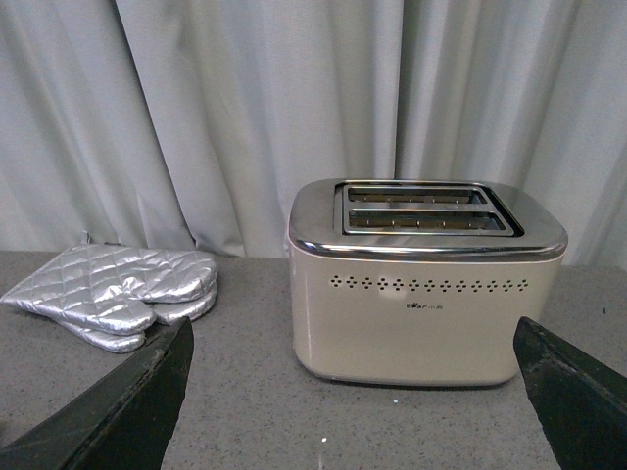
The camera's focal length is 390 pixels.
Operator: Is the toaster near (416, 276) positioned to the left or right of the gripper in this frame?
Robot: right
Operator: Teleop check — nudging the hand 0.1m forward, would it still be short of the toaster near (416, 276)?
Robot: yes
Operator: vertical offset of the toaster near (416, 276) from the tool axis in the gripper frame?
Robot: 0.123m down
